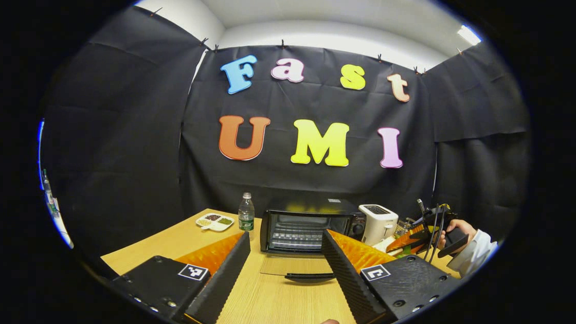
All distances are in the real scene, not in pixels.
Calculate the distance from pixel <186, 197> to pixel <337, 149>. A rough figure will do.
Measured in 3D, the distance from pixel <186, 197> to pixel <337, 149> is 38 in.
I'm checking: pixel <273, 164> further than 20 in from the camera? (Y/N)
Y
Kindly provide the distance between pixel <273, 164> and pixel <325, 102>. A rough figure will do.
The actual distance between pixel <273, 164> and pixel <325, 102> is close to 20 in.
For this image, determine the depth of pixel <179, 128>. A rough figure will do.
From the lens, pixel <179, 128> is about 32 in away.
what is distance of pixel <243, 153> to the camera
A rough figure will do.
Relative to the camera, pixel <243, 153> sits at a depth of 35 in.
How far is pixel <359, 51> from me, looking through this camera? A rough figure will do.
The depth of pixel <359, 51> is 36 in.
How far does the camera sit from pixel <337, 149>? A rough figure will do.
Pixel <337, 149> sits 35 in from the camera.
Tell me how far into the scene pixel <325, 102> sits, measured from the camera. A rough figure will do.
The estimated depth of pixel <325, 102> from the camera is 36 in.
